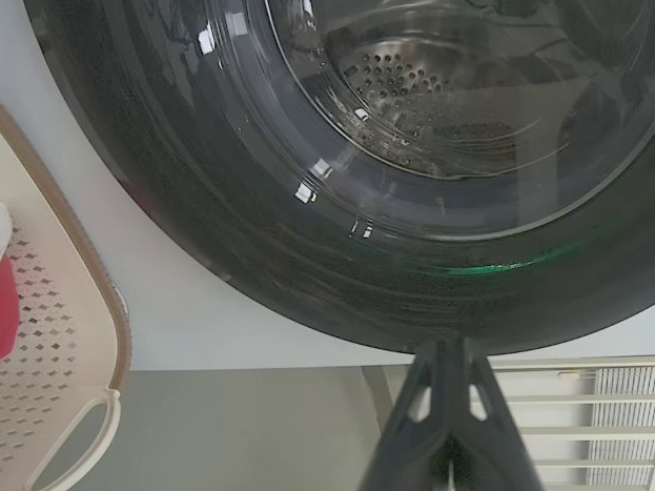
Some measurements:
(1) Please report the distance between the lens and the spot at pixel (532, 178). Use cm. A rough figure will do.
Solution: 35
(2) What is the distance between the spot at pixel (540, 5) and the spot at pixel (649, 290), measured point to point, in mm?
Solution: 210
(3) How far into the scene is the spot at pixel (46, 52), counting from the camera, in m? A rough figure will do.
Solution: 0.35
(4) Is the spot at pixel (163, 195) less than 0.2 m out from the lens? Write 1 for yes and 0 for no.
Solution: 0
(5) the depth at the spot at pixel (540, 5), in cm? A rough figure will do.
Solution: 31
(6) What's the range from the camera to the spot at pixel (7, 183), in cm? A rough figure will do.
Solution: 44
